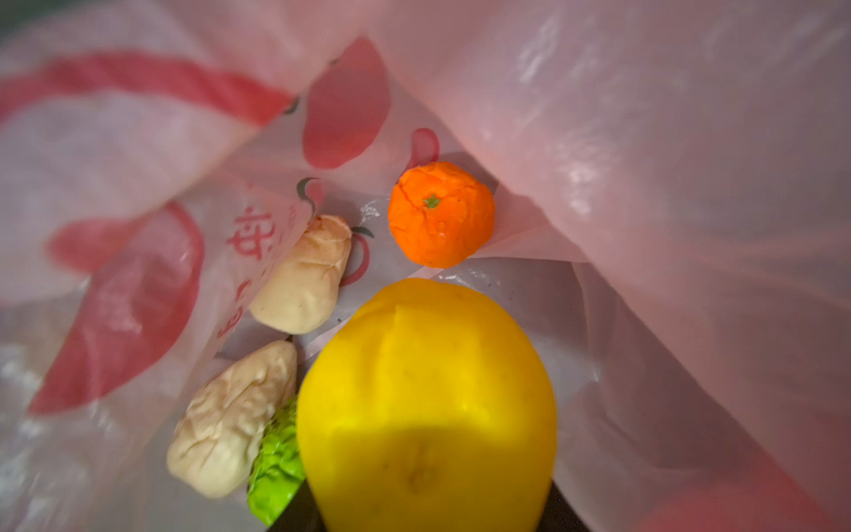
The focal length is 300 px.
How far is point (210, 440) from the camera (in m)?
0.176
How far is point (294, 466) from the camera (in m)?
0.165
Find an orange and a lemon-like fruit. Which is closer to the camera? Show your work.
Orange: pixel (441, 204), depth ≈ 17.6 cm
Lemon-like fruit: pixel (379, 433), depth ≈ 5.9 cm
Comparison: 5.9 < 17.6
Closer: lemon-like fruit
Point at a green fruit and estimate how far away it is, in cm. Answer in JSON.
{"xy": [276, 479], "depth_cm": 16.5}
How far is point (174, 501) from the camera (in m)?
0.240
